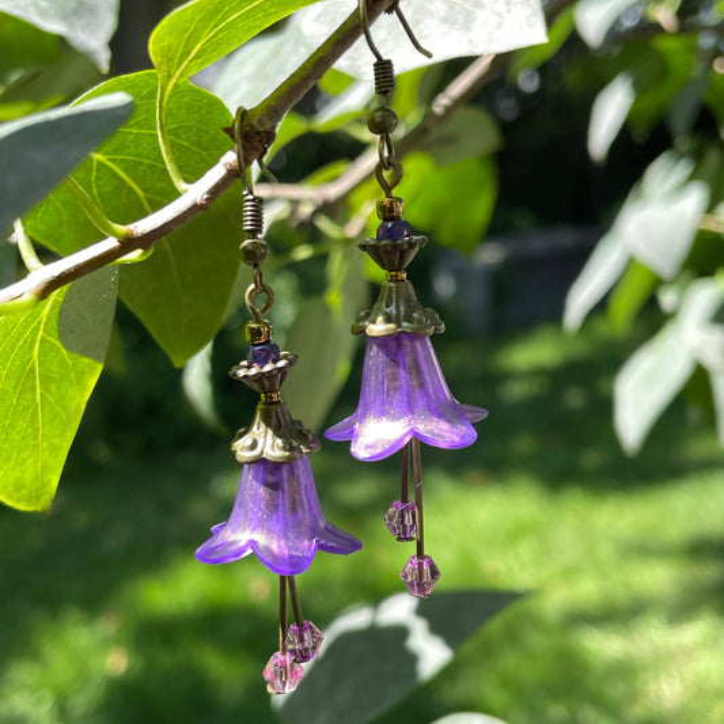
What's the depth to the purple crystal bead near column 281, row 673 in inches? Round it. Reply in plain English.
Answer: Roughly 5 inches.
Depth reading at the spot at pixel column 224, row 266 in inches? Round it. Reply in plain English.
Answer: It's 6 inches away.
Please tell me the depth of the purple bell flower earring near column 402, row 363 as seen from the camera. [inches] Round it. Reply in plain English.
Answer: Roughly 6 inches from the viewpoint.
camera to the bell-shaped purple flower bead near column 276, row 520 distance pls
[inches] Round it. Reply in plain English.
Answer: Its depth is about 5 inches.
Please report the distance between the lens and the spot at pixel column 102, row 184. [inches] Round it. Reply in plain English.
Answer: Depth: 6 inches.
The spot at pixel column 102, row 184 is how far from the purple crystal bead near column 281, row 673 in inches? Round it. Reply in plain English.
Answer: Straight line: 2 inches.
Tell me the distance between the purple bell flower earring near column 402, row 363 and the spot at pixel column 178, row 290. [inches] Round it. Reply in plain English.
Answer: 1 inch
